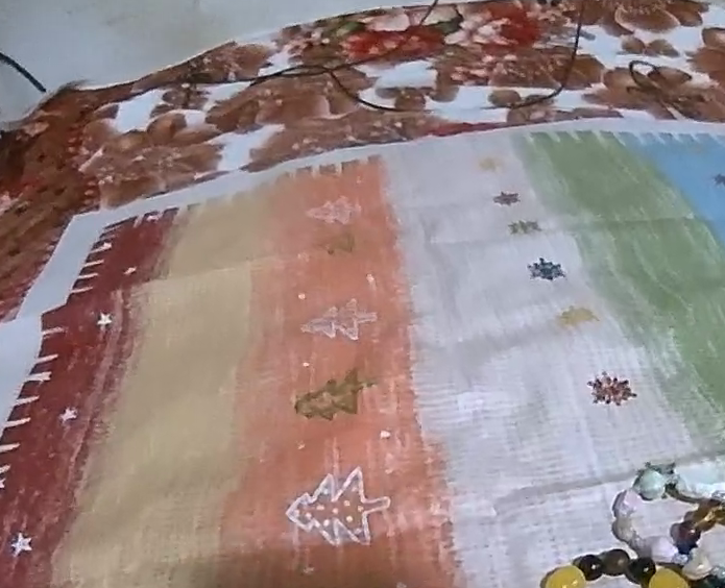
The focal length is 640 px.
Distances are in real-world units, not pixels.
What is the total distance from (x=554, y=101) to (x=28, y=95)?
34.36 inches

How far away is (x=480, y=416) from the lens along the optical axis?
0.286m

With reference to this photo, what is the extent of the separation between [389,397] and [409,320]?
0.065 metres

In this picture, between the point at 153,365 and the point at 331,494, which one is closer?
the point at 331,494

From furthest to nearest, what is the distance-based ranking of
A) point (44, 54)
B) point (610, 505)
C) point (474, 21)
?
point (44, 54), point (474, 21), point (610, 505)

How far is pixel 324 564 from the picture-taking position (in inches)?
9.09

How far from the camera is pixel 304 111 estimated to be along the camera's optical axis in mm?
727

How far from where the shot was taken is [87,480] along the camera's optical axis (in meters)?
0.301

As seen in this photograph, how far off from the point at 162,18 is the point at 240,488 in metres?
0.919

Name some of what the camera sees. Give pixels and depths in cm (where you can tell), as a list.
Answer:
- floral blanket [705, 44]: 77.5 cm
- shell-and-pastel bracelet [669, 510]
- striped cloth [391, 411]: 29.9 cm

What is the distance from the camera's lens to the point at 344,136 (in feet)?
2.135

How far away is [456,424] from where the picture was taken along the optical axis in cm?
28.3

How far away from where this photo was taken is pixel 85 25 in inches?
37.56

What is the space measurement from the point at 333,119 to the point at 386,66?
0.163 meters

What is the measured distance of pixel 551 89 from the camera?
71.7 centimetres

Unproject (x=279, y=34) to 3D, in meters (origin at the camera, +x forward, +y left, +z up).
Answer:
(0.945, 0.145, 0.408)

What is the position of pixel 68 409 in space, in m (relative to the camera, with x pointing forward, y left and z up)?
(0.356, 0.180, -0.058)
